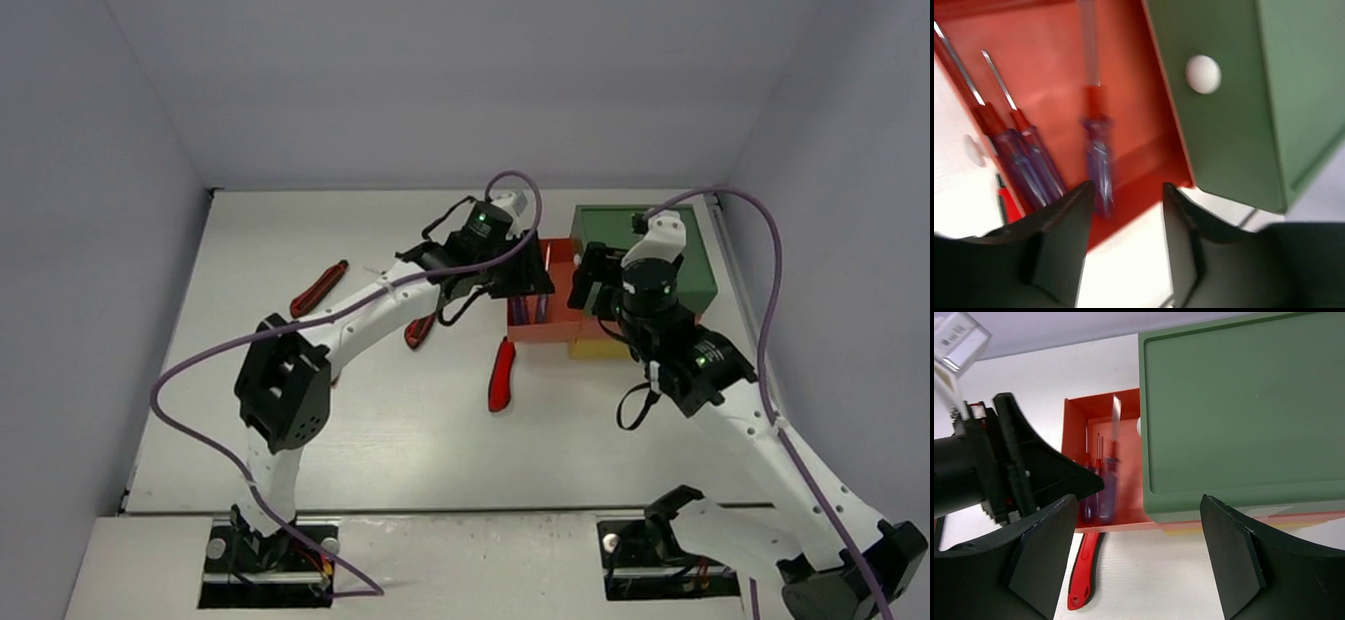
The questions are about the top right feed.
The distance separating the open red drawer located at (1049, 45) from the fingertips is 0.130m.
